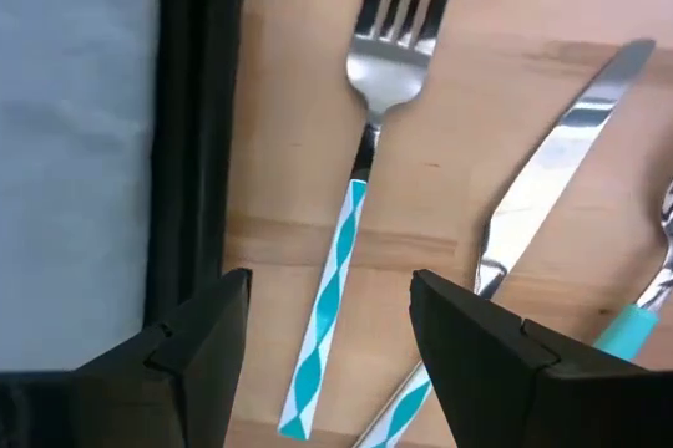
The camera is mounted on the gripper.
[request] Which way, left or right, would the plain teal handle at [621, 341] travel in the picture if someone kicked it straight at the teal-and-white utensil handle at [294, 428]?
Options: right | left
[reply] left
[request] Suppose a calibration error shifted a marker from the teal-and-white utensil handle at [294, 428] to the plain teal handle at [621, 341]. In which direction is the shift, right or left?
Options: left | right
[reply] right
